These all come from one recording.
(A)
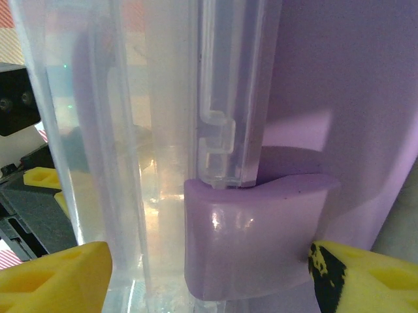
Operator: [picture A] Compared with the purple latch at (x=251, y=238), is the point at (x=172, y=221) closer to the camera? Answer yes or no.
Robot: No
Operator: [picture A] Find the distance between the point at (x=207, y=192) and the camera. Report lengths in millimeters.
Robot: The camera is 84 mm from the point at (x=207, y=192).
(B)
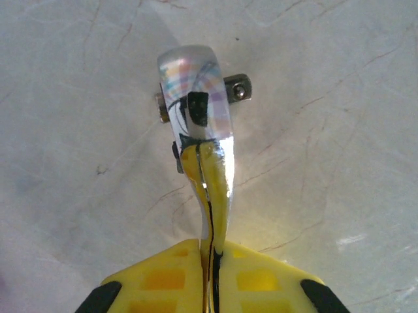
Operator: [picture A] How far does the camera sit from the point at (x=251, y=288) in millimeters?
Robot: I'd estimate 93 mm.
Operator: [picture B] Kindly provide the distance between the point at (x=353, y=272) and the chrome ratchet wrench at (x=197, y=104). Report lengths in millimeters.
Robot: About 79 mm apart.
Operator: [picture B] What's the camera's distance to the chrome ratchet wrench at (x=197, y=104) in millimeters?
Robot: It's roughly 67 mm from the lens.
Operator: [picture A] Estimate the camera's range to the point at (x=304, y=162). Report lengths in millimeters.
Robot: About 90 mm from the camera.
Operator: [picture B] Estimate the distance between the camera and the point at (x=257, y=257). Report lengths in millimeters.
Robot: I'd say 75 mm.
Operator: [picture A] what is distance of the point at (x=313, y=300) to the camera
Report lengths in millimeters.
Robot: 116 mm or so.
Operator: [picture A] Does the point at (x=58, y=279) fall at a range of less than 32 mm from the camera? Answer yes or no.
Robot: No
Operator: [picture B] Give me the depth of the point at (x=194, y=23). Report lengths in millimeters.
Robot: Around 74 mm.
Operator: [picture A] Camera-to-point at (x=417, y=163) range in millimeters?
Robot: Around 104 mm.
